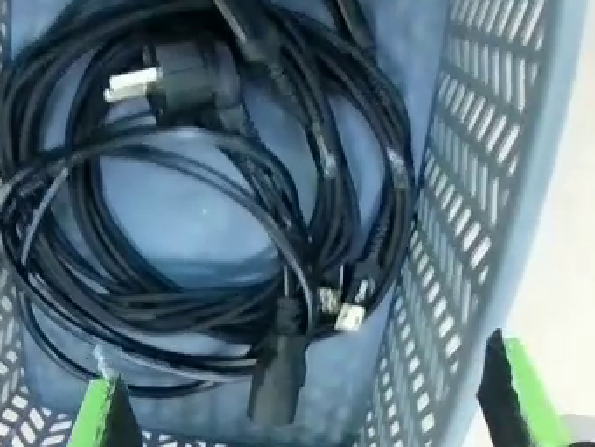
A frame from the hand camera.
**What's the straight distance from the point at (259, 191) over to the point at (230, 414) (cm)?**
It comes to 14.9 cm.

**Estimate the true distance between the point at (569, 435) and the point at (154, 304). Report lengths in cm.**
Roughly 24.0 cm.

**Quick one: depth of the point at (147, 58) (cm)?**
The point at (147, 58) sits about 24.9 cm away.

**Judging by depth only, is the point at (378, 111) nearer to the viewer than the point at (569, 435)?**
no

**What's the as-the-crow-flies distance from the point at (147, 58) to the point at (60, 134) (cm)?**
Roughly 6.9 cm in a straight line.

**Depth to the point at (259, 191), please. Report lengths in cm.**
Looks like 27.4 cm.

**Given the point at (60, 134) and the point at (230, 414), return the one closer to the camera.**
That's the point at (60, 134).

